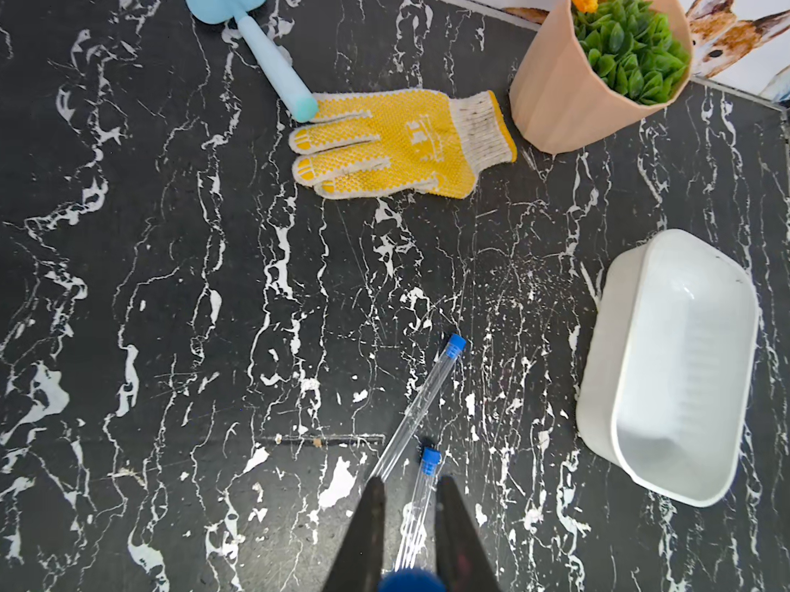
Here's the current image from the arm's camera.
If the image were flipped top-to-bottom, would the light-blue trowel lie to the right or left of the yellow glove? left
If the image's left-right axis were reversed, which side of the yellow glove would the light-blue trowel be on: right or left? right
